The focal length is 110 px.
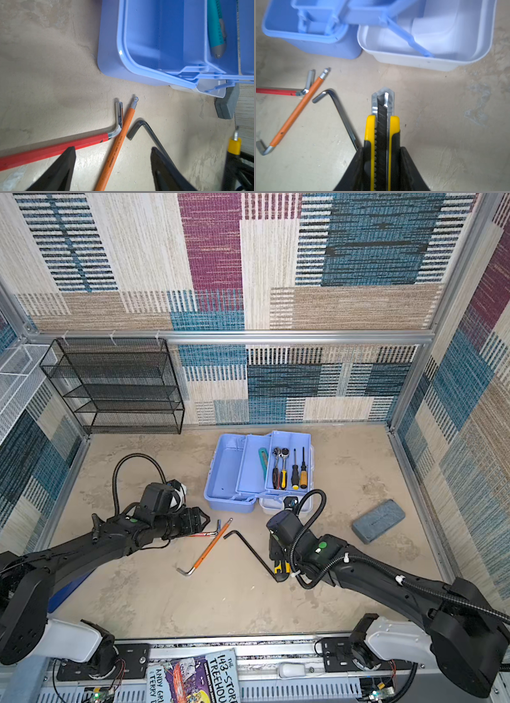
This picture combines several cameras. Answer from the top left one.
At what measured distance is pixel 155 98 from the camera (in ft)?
0.760

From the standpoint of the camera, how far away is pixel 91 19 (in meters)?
0.149

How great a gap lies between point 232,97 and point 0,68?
592 millimetres

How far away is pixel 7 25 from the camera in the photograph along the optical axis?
93 millimetres

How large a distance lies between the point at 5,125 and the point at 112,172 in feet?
0.489

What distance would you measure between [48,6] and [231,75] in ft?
0.835

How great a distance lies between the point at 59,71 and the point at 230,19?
0.281m

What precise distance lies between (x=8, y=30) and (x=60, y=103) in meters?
0.089

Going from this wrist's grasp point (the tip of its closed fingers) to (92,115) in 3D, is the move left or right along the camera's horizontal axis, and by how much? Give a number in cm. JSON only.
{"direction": "left", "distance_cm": 3.6}

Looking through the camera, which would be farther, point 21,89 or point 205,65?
point 205,65

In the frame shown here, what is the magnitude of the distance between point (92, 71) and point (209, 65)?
14.5 centimetres

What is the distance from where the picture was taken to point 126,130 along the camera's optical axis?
17.1cm

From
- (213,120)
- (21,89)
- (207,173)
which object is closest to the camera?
(21,89)

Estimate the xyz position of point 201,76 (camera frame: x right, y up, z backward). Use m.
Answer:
(0.104, 0.025, -0.167)

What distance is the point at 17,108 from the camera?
0.098 m

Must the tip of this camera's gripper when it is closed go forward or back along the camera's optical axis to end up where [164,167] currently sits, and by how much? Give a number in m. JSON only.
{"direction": "back", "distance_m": 0.020}

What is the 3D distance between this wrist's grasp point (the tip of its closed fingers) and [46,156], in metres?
0.077

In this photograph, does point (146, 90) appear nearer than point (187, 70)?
No

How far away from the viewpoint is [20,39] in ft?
0.327

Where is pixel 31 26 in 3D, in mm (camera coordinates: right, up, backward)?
(-110, 74, -105)

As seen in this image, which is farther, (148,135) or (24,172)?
(148,135)

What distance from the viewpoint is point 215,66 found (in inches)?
5.72

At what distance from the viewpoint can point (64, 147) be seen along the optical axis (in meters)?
0.118

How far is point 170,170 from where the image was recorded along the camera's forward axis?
7.2cm

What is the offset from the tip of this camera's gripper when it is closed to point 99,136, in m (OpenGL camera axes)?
(-0.024, -0.005, -0.051)

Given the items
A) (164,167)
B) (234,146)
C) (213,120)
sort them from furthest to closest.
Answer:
(213,120)
(234,146)
(164,167)

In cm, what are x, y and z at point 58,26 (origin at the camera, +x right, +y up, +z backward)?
(-8.8, 8.2, -12.3)
